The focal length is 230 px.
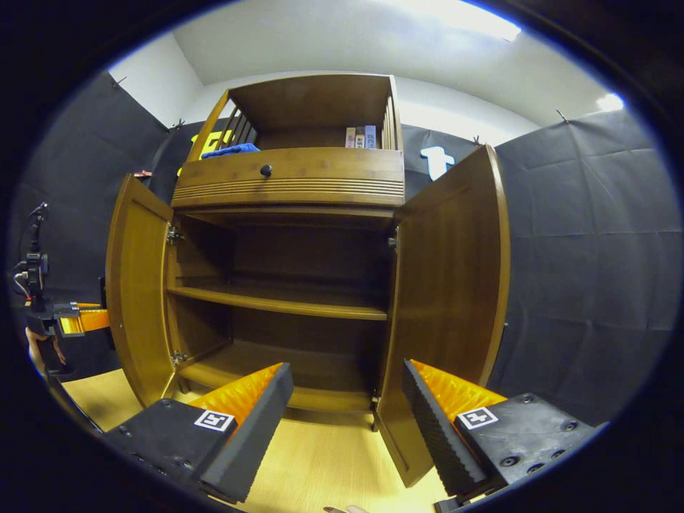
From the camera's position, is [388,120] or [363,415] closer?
[363,415]

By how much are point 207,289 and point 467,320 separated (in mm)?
587

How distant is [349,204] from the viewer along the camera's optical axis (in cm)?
42.6

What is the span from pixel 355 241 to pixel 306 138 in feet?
1.787

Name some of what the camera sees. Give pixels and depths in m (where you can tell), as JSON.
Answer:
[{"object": "wooden floor", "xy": [322, 470]}, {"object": "wooden shoe cabinet", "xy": [290, 178], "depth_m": 0.434}, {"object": "blue cloth", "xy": [229, 150], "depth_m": 0.490}]

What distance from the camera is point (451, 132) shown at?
3.426 ft

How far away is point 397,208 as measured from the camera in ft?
1.380

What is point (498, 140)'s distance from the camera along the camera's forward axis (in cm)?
105.5

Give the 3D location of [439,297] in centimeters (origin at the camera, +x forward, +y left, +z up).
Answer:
(23.5, -10.9, -5.2)

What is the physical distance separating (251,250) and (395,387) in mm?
666

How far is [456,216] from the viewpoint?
209mm

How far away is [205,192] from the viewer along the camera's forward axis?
439 mm

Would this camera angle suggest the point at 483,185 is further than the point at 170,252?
No

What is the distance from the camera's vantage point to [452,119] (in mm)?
1085

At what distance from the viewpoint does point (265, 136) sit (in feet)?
2.753

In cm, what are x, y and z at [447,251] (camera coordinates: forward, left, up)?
(22.4, -11.3, 0.6)

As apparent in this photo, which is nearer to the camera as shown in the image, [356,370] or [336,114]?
[356,370]

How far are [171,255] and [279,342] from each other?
521mm
